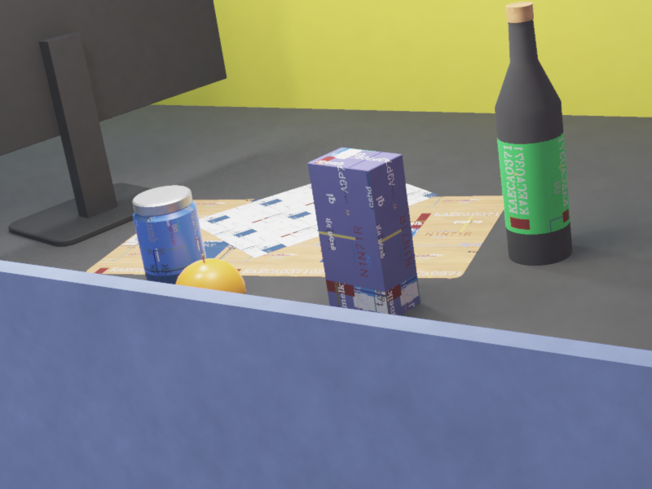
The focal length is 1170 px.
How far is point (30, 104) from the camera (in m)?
1.700
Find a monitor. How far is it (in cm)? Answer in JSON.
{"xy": [91, 83], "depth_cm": 176.6}
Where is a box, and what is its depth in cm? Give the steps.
Location: (365, 231)
Opposite edges: (319, 238), (411, 226)
Span in the image = sqrt((411 - 319)^2 + (238 - 226)^2) = 93 px
Real span: about 10.4 cm
Depth = focal length * real span / span in the image = 1170 * 10.4 / 93 = 130.8 cm
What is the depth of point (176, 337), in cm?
92.5
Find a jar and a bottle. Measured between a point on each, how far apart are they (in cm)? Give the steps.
Jar: at (167, 232), depth: about 136.8 cm
Bottle: at (531, 151), depth: about 133.0 cm
Gap in the image plane: about 42.8 cm
Depth gap = 136.8 - 133.0 = 3.8 cm
Total distance = sqrt(gap in the image plane^2 + depth gap^2) = sqrt(42.8^2 + 3.8^2) = 43.0 cm
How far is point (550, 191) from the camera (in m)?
1.349
